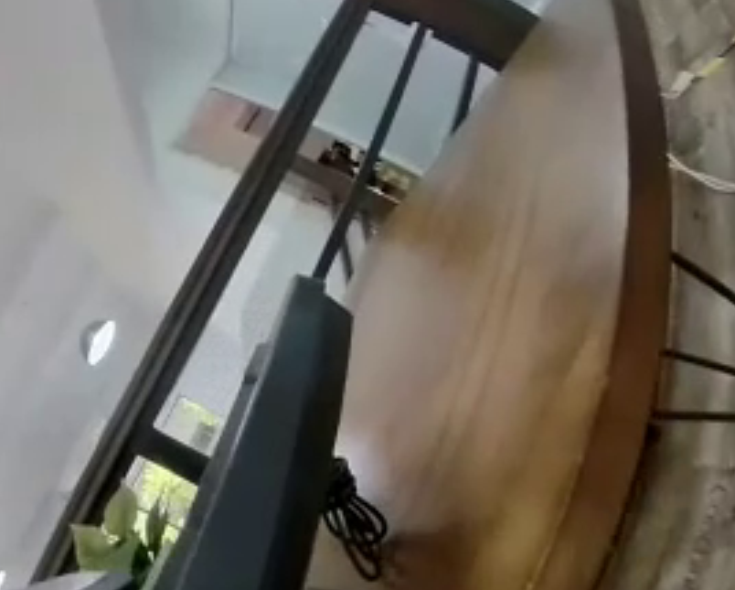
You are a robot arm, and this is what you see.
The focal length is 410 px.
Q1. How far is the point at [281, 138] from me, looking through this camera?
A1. Roughly 951 mm from the viewpoint.

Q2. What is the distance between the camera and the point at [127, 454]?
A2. Its depth is about 631 mm.

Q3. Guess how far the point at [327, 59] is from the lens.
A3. 1117 mm from the camera.

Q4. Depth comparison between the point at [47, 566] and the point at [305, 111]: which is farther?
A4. Farther: the point at [305, 111]

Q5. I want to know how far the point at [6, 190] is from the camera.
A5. Depth: 2197 mm.

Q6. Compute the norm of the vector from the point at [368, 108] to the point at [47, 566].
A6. Best guess: 4271 mm.

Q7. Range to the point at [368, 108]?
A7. Around 4077 mm.

